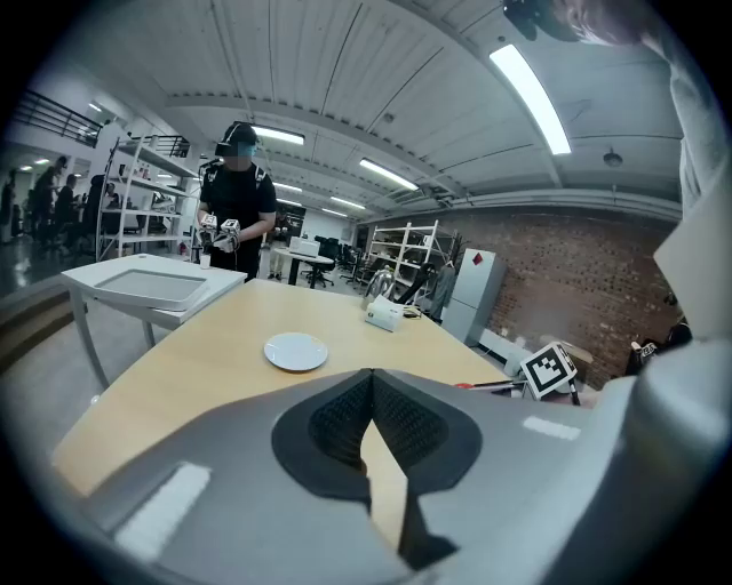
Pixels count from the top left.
What depth does the camera see the white plate at (295,351) at, in meters?
Answer:
0.39
What depth does the camera see the surface at (468,318) at, in meters?
Answer:
2.32
What depth does the camera see the surface at (295,262) at, in meters?
Answer:
2.60
What depth does the camera see the surface at (313,313) at, in meters?
Answer:
0.64
What depth does the camera see the surface at (219,190) at, in meters?
Answer:
0.70
